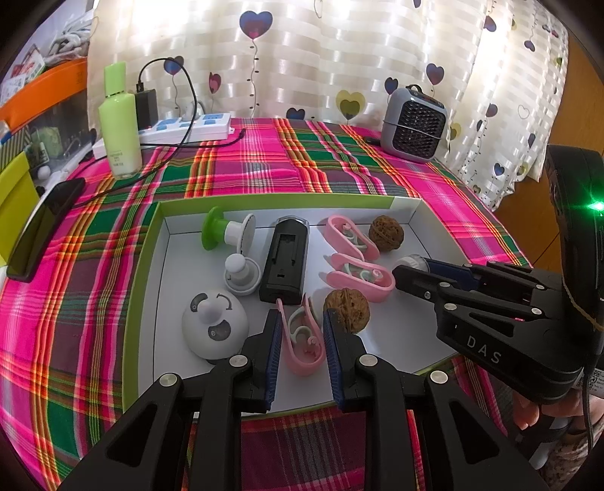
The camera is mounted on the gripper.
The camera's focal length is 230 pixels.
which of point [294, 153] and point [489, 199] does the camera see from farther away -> It would be point [489, 199].
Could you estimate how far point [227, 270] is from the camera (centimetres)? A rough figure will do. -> I'd say 13cm.
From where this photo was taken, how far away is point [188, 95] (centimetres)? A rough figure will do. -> About 36cm from the camera.
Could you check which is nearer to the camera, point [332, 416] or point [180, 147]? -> Point [332, 416] is nearer the lens.
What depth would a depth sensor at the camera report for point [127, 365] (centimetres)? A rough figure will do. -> Roughly 8cm.
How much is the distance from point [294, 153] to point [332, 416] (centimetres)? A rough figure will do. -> It's about 31cm.
